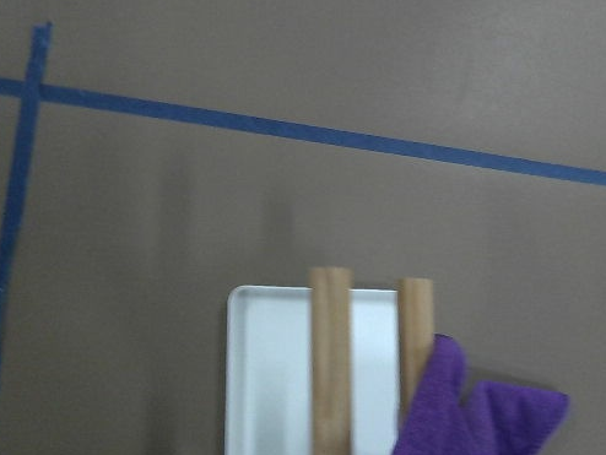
The camera depth at point column 179, row 409 is 12in.
From the lens, point column 250, row 145 is about 13in away.
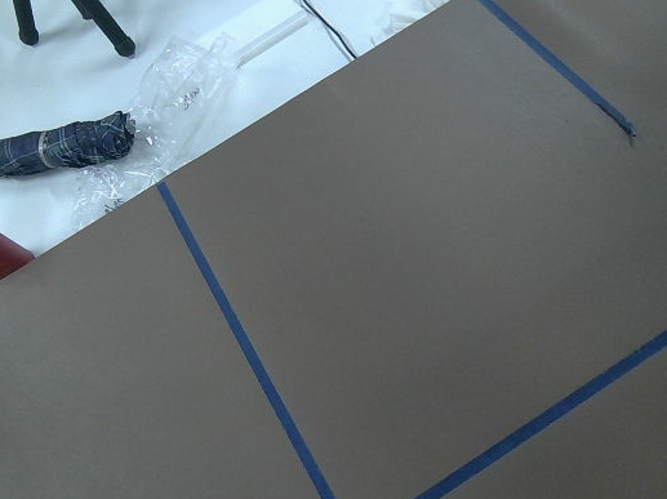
The camera depth at point column 659, row 125 is 22in.
From the lens, point column 545, row 356 is about 19in away.
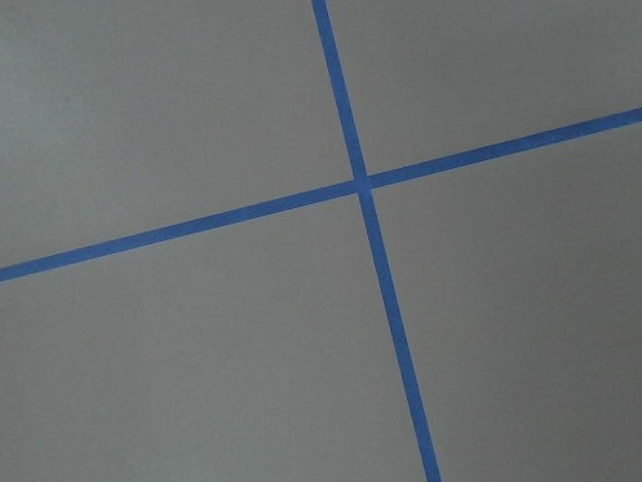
The camera depth at point column 619, row 403 is 16in.
From the lens, point column 198, row 220 is about 18in away.
